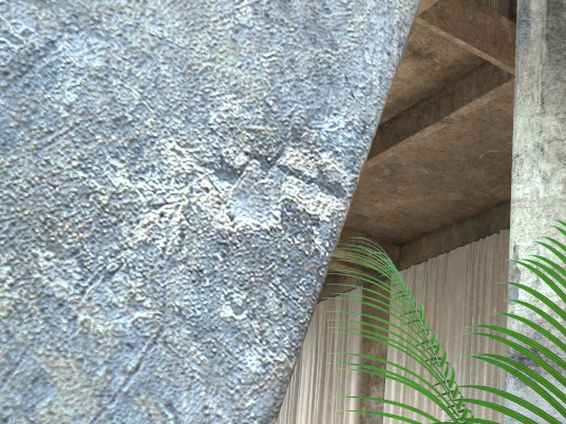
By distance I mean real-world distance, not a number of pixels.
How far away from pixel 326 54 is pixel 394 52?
0.50 ft

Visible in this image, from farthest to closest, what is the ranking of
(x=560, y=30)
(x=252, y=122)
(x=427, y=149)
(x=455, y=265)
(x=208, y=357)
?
(x=455, y=265), (x=427, y=149), (x=560, y=30), (x=252, y=122), (x=208, y=357)

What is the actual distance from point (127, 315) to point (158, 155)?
0.24 m

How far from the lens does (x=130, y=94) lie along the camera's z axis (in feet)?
4.58

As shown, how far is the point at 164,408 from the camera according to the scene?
4.16 ft

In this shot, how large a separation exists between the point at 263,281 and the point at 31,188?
1.15 feet

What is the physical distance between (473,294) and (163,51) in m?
17.1

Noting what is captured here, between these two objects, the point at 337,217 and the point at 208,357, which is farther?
the point at 337,217

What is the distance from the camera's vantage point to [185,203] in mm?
1388

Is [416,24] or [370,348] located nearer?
[416,24]

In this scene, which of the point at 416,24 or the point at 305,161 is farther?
the point at 416,24

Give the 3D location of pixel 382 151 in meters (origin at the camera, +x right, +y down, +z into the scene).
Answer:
(1.66, -0.99, 15.82)

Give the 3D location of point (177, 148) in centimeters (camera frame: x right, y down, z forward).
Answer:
(-15, -9, 141)

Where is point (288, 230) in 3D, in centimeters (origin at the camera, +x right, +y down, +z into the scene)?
(1, 3, 147)

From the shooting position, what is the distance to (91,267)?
1.28 metres

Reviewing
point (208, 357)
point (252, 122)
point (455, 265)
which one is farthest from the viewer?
point (455, 265)

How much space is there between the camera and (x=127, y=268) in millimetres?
1307

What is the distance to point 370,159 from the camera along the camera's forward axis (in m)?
16.1

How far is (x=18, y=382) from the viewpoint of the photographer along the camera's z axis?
46.4 inches

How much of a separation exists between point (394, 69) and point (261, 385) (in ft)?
2.11

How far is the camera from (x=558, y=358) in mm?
606

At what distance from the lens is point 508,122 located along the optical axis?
15.6 m

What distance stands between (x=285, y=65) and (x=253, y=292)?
38 cm
